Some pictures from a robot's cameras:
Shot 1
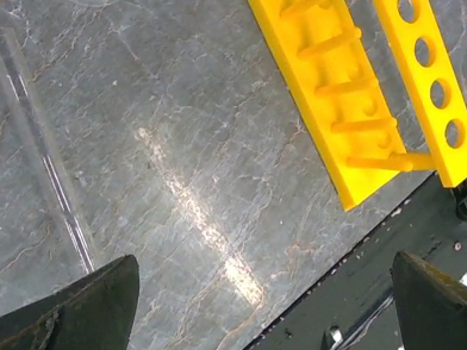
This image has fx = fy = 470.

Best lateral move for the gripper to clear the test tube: right.
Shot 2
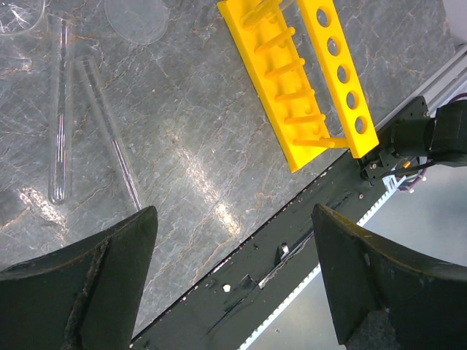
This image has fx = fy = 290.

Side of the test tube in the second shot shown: left.
